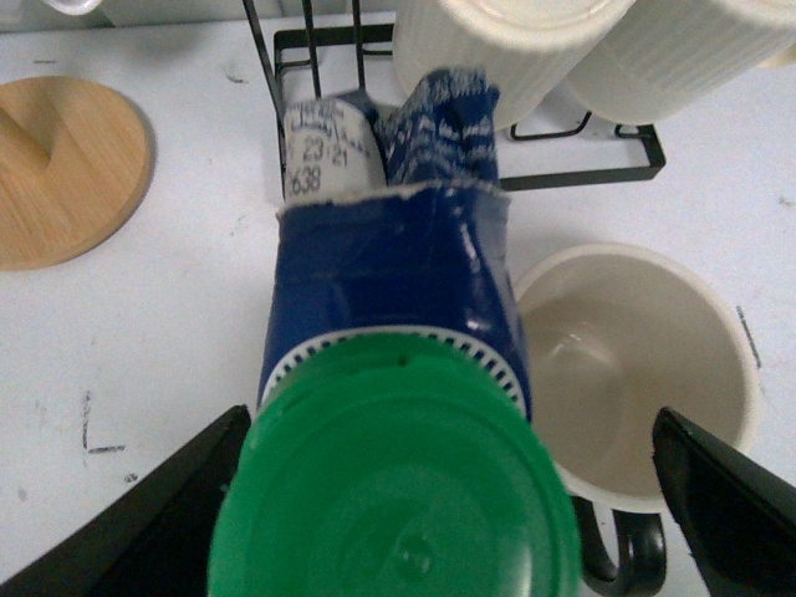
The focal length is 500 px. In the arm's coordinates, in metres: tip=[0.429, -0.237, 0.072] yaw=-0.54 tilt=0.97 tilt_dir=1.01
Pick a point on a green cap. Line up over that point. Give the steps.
Green cap: at (396, 479)
Where the gripper would land: (441, 411)
Offset right in the picture ~ -0.011 m
Offset up in the picture ~ -0.018 m
Picture right, in the arm's axes = (cos(yaw), sin(yaw)) = (cos(-0.54), sin(-0.54)) = (0.858, -0.514)
Picture up, in the arm's axes = (-sin(yaw), cos(yaw)) = (0.514, 0.858)
Move = offset right * picture right + offset up * picture up = -0.011 * (0.858, -0.514) + (-0.018) * (0.514, 0.858) = (-0.019, -0.010) m
Goal = tip + move = (0.429, -0.237) + (-0.019, -0.010) = (0.410, -0.247) m
Distance to move = sqrt((-0.019)**2 + (-0.010)**2) = 0.021 m
Lined up before the move (within 0.02 m)? 0.021 >= 0.02, so no
